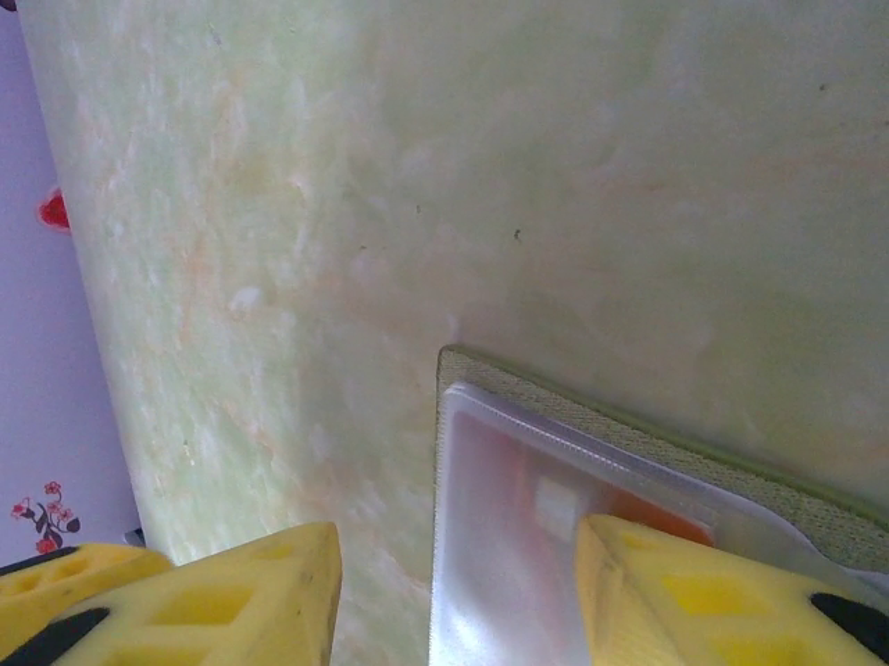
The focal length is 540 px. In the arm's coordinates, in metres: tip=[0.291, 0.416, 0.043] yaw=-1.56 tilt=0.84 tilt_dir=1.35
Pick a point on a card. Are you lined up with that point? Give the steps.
Card: pixel (517, 533)
Where the gripper would land if lowered vertically: (546, 492)
Error right in the image ≈ -0.007 m
Error up in the image ≈ -0.014 m
Image right, in the arm's axes = (cos(yaw), sin(yaw)) = (cos(-1.56), sin(-1.56)) = (0.011, -1.000)
Image up, in the arm's axes = (-sin(yaw), cos(yaw)) = (1.000, 0.011)
Move = error right * image right + error up * image up = -0.007 * (0.011, -1.000) + (-0.014) * (1.000, 0.011) = (-0.014, 0.007) m
Target = tip + move = (0.291, 0.416) + (-0.014, 0.007) = (0.277, 0.423) m
Distance to move = sqrt((-0.014)^2 + 0.007^2) = 0.016 m
Lined up (within 0.02 m)? 0.016 < 0.02, so yes
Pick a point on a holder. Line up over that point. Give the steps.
Holder: pixel (625, 418)
Where the gripper would land if lowered vertically: (546, 492)
Error right in the image ≈ 0.014 m
Error up in the image ≈ 0.020 m
Image right, in the arm's axes = (cos(yaw), sin(yaw)) = (cos(-1.56), sin(-1.56)) = (0.011, -1.000)
Image up, in the arm's axes = (-sin(yaw), cos(yaw)) = (1.000, 0.011)
Move = error right * image right + error up * image up = 0.014 * (0.011, -1.000) + 0.020 * (1.000, 0.011) = (0.020, -0.014) m
Target = tip + move = (0.291, 0.416) + (0.020, -0.014) = (0.311, 0.402) m
Distance to move = sqrt(0.020^2 + (-0.014)^2) = 0.024 m
Already lined up (within 0.02 m)? 0.024 >= 0.02, so no
